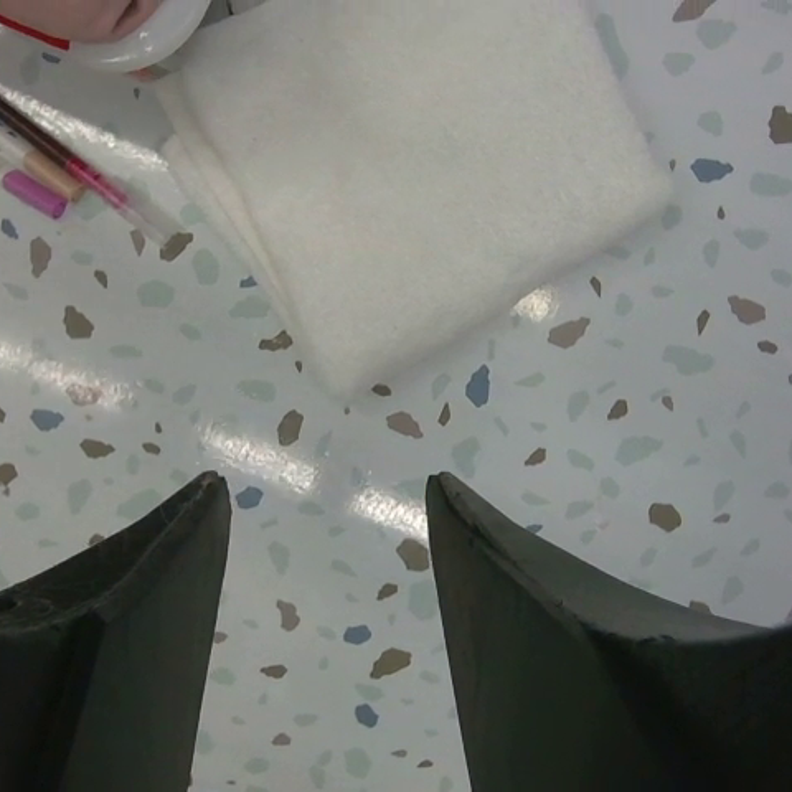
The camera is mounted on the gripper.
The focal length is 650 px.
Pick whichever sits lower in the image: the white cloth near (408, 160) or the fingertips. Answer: the fingertips
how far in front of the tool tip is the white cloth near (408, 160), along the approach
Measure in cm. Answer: 19.4
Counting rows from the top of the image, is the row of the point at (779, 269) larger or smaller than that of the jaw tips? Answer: smaller
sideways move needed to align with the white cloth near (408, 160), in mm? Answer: right 36
